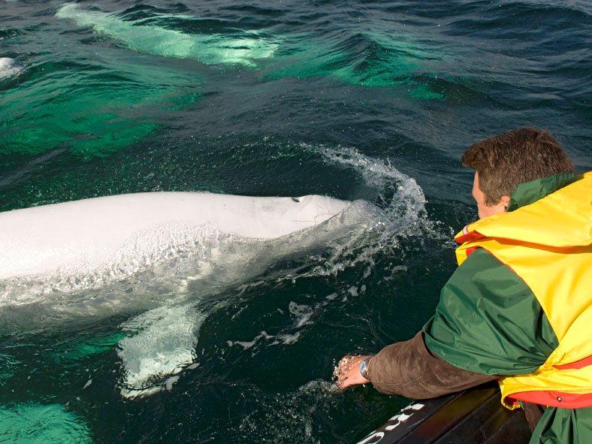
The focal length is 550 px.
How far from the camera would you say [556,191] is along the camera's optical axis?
296cm

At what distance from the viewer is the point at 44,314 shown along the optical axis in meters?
5.92

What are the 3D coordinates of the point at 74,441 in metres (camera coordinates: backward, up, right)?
(-4.70, -1.86, -1.87)

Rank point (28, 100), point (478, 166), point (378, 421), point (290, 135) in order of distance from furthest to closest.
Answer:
point (28, 100)
point (290, 135)
point (378, 421)
point (478, 166)

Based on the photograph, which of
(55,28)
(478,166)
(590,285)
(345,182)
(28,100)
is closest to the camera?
(590,285)

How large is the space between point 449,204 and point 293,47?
29.3 feet

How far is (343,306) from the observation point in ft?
18.6

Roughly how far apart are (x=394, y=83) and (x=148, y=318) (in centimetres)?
807

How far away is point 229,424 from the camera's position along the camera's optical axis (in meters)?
4.52

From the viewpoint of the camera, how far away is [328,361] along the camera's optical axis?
5.02m

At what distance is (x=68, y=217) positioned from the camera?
6038 mm

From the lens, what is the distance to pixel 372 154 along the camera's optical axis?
8883 mm

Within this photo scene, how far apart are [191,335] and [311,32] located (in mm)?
12397

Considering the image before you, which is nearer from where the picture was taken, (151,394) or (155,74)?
(151,394)

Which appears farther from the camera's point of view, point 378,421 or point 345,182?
point 345,182

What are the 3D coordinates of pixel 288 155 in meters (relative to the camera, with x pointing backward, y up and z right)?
(-8.85, 1.07, -0.12)

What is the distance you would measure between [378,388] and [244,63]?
11.4 metres

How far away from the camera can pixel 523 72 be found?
40.3 ft

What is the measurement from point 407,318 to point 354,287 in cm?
73

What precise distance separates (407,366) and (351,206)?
3535 millimetres

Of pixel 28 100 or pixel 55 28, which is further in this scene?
pixel 55 28

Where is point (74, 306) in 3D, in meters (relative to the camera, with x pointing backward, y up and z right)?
(-5.90, -0.90, -2.36)

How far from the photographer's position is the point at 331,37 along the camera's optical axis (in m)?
15.1
